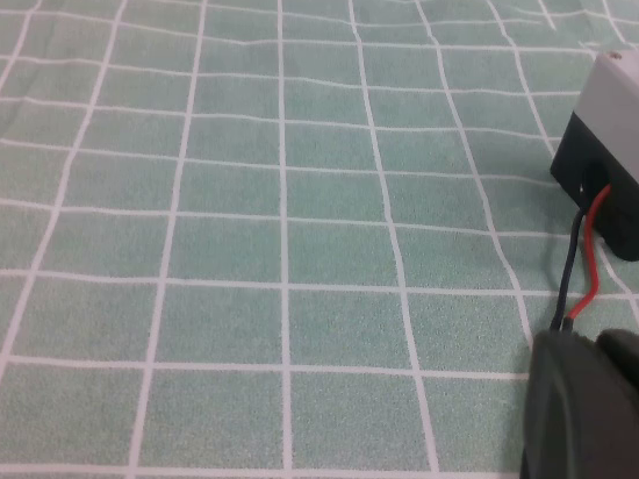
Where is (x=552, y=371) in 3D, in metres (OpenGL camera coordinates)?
(0.034, -0.019, -0.104)

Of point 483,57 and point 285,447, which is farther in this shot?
point 483,57

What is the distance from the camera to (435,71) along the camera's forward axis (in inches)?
16.45

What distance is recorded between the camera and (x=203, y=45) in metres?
0.418

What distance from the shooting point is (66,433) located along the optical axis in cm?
23.1

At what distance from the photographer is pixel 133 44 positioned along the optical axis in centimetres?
41.1

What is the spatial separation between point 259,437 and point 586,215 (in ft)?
0.620

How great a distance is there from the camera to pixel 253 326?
0.268 m

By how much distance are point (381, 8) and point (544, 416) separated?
16.14 inches

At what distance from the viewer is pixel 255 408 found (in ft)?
0.797

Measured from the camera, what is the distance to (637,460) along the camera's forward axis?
79 millimetres

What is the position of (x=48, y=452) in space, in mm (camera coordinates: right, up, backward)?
(-86, -68, -225)

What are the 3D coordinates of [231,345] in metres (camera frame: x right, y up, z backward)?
(-0.033, -0.039, -0.261)

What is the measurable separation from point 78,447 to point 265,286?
0.092 m

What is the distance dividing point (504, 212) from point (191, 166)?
0.149 meters

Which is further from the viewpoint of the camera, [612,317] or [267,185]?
[267,185]

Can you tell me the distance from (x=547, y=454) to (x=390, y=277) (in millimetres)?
190

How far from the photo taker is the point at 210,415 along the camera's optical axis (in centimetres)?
23.9

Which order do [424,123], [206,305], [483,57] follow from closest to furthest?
[206,305], [424,123], [483,57]

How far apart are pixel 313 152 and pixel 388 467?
0.170 metres

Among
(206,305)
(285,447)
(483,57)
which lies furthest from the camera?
(483,57)

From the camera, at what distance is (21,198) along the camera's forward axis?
30.9cm

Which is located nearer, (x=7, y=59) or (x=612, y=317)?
(x=612, y=317)
